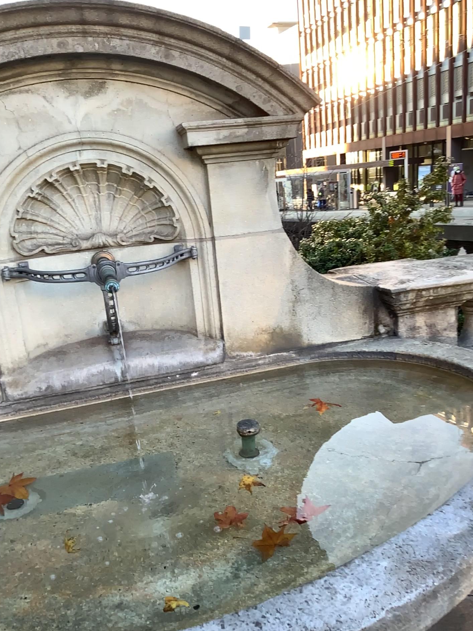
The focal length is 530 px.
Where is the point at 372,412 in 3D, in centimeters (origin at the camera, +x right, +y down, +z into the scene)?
(63, 44, 244)

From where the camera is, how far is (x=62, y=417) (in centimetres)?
222

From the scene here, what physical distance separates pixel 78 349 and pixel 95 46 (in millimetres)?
1170

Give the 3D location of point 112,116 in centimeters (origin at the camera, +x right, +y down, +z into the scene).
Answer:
(-47, -76, 202)

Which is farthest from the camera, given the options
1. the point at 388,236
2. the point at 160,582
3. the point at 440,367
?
the point at 388,236

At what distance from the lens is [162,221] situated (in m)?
2.25

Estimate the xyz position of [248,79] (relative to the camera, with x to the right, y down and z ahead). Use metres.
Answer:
(0.04, -0.88, 1.96)

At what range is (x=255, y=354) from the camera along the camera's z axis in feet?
7.84

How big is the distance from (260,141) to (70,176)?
0.77m

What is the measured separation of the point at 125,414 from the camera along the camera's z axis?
229 centimetres

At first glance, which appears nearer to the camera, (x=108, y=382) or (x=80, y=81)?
(x=80, y=81)

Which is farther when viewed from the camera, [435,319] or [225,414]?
[435,319]

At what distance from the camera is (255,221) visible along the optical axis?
7.35 feet

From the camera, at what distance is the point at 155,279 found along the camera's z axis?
90.4 inches

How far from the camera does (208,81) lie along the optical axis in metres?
2.02

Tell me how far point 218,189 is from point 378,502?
137 centimetres

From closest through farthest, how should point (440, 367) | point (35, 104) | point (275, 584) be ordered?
point (275, 584) → point (35, 104) → point (440, 367)

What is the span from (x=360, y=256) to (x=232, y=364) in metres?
1.61

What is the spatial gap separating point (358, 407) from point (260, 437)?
1.60 ft

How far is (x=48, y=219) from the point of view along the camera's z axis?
2102 mm

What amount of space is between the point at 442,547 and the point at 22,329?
5.56 feet

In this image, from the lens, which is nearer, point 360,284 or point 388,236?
point 360,284

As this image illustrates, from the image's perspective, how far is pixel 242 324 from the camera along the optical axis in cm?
234
